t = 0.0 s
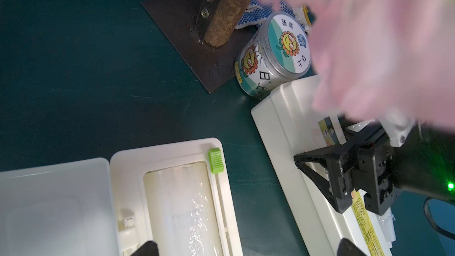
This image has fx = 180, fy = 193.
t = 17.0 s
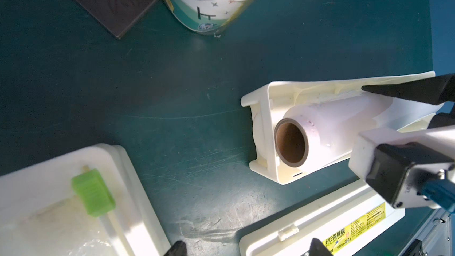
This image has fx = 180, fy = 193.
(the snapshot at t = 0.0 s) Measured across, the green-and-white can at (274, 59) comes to 7.9 cm.
